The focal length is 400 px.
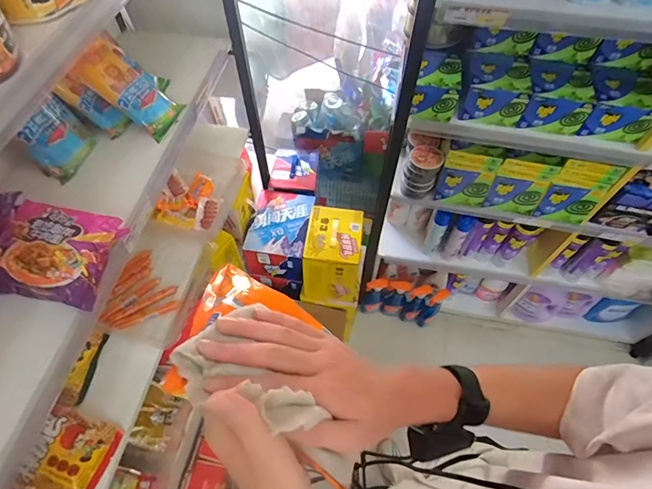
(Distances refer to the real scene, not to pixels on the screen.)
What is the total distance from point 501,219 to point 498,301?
0.637m

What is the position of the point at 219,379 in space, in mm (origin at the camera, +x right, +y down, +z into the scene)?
(-80, 103, 301)

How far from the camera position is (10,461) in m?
0.531

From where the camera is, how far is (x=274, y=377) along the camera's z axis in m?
0.317

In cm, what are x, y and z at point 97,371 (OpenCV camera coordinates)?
(-48.7, 27.2, 84.9)

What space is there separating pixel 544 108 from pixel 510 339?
3.510 ft

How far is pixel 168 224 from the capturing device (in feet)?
3.311

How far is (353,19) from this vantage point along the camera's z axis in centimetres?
189.7

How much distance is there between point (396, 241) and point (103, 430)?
1.037 meters

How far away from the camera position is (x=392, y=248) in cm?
142.9

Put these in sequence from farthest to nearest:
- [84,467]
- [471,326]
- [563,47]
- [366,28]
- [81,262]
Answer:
[366,28]
[471,326]
[563,47]
[84,467]
[81,262]

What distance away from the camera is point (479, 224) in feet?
4.043

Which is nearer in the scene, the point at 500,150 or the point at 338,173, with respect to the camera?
the point at 500,150

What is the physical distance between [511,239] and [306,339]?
1108 millimetres

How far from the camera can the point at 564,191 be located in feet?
3.368

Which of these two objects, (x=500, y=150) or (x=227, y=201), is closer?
(x=500, y=150)

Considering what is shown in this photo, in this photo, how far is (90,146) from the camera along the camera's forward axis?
0.811 metres

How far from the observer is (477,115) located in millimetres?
923

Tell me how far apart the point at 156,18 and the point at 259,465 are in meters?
1.218

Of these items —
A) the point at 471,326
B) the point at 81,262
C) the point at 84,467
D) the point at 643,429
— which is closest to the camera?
the point at 643,429

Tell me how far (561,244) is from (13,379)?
139.1 cm

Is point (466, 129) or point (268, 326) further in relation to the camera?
point (466, 129)

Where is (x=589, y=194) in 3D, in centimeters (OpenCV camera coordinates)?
(66.9, -12.7, 101.1)
